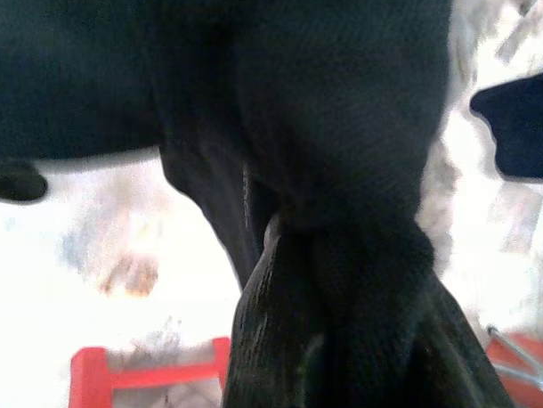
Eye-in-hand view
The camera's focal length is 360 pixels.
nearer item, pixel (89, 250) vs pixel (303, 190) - Pixel (303, 190).
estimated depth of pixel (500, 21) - 104.3cm.
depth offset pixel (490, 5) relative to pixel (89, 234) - 34.6cm.
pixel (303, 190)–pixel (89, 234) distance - 70.1cm.
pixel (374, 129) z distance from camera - 5.5cm.
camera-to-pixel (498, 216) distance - 115.2cm.
